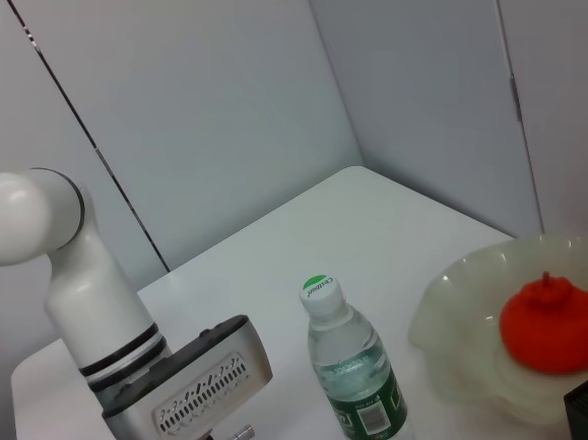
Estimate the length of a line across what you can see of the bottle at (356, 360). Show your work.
True size ~ 5.8 cm
Edge pixels: (317, 377), (384, 349)
Apparent size = sqrt((384 - 317)**2 + (377 - 349)**2) = 73 px
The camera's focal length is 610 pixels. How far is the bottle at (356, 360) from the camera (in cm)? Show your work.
Depth = focal length * true size / apparent size = 610 * 5.8 / 73 = 48.5 cm
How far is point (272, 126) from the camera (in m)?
0.930
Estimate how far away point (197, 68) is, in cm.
85.5
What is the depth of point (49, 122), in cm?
80.3
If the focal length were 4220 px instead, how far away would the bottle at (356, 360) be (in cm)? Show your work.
Depth = focal length * true size / apparent size = 4220 * 5.8 / 73 = 335.3 cm
